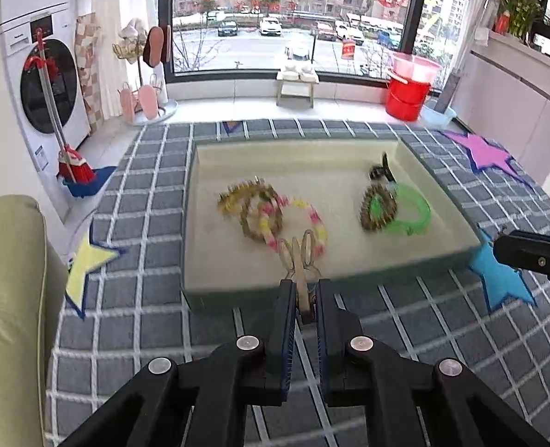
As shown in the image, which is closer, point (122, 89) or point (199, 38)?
point (122, 89)

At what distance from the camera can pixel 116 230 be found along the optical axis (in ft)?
0.903

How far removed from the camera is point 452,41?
1590mm

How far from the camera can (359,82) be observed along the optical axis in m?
1.840

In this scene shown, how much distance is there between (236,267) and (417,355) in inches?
6.78

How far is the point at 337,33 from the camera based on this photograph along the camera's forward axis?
1669 mm

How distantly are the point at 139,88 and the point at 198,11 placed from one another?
2.223 feet

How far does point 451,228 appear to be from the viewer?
0.288m

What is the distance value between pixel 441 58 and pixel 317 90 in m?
1.086

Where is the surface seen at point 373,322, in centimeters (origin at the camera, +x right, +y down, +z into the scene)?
(8.0, 8.3, 21.7)

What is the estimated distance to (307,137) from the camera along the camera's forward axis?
14.20 inches

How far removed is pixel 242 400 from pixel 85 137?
194.5cm

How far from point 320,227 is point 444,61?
7.711 feet

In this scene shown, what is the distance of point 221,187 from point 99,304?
0.187 meters

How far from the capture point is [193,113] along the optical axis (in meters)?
1.678

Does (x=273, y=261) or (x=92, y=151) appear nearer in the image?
(x=273, y=261)

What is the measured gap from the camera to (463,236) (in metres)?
0.268

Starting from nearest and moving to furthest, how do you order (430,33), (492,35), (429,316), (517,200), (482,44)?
(429,316), (517,200), (492,35), (482,44), (430,33)

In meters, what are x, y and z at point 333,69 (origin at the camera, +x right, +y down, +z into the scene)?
(0.411, -1.137, 1.847)

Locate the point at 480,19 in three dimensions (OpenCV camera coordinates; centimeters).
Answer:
(146.2, -151.1, 127.2)

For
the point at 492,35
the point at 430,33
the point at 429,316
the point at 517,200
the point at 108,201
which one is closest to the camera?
the point at 429,316

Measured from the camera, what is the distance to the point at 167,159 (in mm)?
366

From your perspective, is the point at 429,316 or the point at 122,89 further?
the point at 122,89
